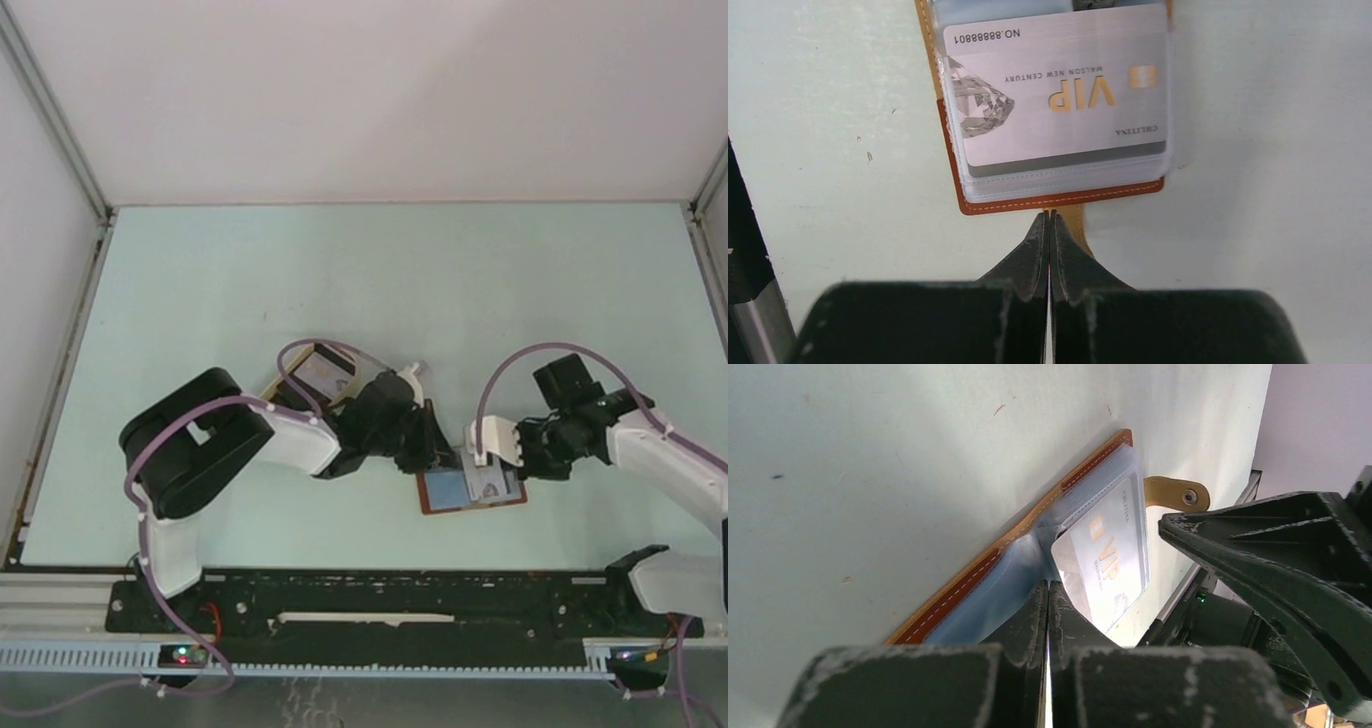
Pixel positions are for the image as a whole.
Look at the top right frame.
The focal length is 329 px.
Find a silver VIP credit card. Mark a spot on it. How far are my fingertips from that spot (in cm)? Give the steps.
Where the fingertips would meet: pixel (1049, 219), depth ≈ 14.9 cm
Silver VIP credit card: pixel (1054, 92), depth ≈ 13.0 cm
Ahead = object depth − fingertip depth = 13.0 − 14.9 = -1.9 cm
Right of the fingertips ≈ 0.2 cm
Down from the fingertips ≈ -5.3 cm
Straight-line distance = √(ahead² + right² + down²) = √((-1.9)² + 0.2² + (-5.3)²) = 5.6 cm
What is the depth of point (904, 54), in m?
0.135
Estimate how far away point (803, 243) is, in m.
0.161
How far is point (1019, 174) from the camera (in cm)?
13.8
